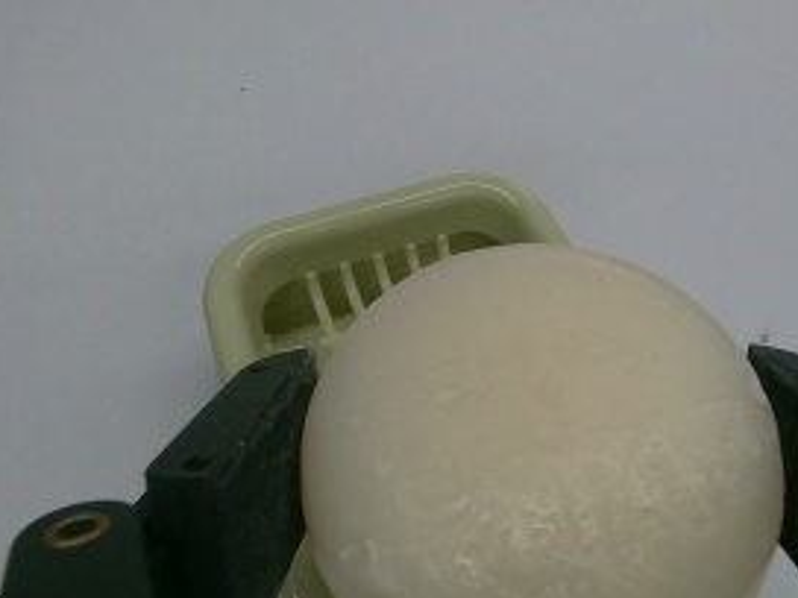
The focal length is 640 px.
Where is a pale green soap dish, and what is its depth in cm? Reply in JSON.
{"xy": [309, 268], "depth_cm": 15.6}
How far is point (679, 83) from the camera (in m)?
0.234
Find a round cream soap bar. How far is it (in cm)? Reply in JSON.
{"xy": [544, 473], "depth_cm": 7.3}
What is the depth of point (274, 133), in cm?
20.9
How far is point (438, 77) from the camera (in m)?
0.227
